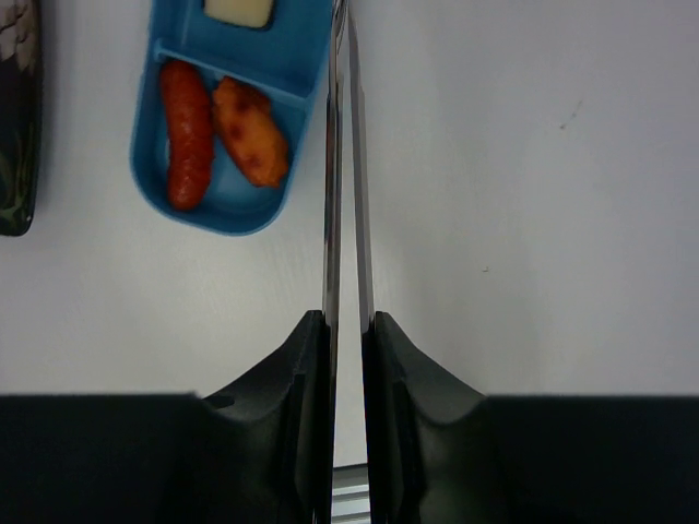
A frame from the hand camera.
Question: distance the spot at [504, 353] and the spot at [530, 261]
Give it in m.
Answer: Approx. 0.088 meters

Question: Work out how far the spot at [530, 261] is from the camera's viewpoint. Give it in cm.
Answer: Approx. 34.9 centimeters

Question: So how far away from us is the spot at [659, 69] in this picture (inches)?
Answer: Approx. 11.8 inches

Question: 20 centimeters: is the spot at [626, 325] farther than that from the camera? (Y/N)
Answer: Y

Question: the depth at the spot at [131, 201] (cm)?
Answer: Approx. 31.8 centimeters

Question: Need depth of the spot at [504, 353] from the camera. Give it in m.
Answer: Approx. 0.380 meters

